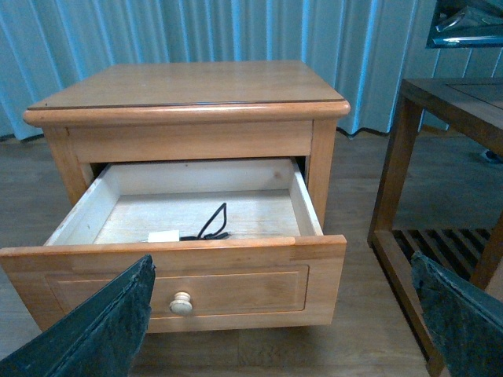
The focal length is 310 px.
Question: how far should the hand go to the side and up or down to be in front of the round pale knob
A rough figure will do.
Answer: 86 millimetres to the left; 208 millimetres down

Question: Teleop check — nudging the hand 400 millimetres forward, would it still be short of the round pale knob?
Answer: No

